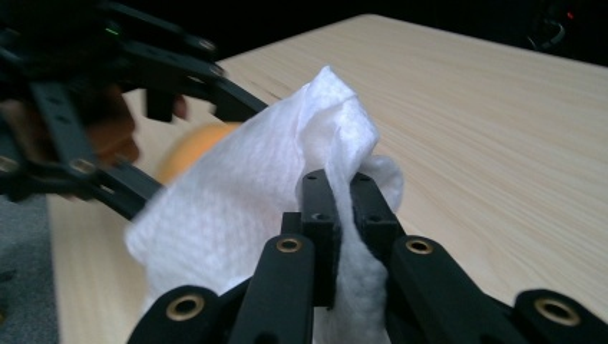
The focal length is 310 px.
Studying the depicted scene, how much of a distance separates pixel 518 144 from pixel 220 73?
0.894ft

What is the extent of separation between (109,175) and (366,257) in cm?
9.5

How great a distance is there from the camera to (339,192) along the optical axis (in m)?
0.091

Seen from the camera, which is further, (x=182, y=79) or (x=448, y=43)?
(x=448, y=43)

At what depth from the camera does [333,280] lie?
77mm

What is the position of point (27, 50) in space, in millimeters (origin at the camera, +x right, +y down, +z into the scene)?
(-118, -52, 132)

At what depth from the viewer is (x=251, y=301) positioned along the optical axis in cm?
5.3

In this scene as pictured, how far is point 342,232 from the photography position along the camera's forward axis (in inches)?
3.21

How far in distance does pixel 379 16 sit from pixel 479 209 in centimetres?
51.0

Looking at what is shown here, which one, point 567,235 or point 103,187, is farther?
point 567,235

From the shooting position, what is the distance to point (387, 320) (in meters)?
0.071

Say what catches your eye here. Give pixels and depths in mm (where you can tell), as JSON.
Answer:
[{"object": "orange toy", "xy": [188, 151]}, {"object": "wipe", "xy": [244, 199], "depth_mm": 116}]

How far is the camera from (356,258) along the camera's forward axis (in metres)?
0.076

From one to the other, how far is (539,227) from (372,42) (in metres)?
0.395

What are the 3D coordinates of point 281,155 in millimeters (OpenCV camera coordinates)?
(-8, -7, 120)

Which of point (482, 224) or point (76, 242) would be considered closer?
point (482, 224)

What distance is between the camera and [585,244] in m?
0.204

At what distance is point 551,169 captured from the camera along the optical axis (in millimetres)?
257
